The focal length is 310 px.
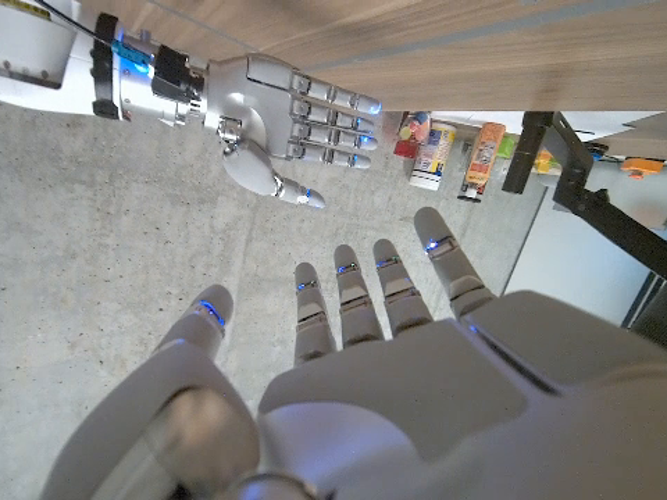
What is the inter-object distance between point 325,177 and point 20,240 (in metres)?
0.77

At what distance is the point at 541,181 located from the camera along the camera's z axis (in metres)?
1.92

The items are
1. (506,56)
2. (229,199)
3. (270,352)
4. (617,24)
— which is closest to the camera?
(617,24)

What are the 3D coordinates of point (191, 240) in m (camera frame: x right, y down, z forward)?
(-0.372, -0.021, 0.759)

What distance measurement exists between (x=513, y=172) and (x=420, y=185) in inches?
23.37

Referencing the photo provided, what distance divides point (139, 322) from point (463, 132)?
4.027ft

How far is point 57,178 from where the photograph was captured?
0.56 metres

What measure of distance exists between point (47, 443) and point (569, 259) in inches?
95.08

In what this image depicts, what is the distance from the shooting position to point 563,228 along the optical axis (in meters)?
1.95

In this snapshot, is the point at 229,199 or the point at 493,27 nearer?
the point at 493,27

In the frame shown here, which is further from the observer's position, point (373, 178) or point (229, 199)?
point (373, 178)

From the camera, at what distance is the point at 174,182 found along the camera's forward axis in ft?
2.29

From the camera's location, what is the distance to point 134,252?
678mm

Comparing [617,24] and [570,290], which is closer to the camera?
[617,24]

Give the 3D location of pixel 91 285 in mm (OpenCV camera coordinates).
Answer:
(-557, 74, 637)

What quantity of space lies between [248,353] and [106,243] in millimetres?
529

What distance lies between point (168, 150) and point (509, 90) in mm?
652

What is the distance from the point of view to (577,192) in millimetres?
721

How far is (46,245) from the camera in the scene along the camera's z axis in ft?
1.86

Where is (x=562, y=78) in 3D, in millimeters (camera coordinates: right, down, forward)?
(265, -185, 412)

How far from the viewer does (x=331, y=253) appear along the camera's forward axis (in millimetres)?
1091

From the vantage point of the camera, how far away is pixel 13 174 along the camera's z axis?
51.2cm

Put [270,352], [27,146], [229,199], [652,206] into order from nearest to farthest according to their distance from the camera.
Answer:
[27,146], [229,199], [270,352], [652,206]
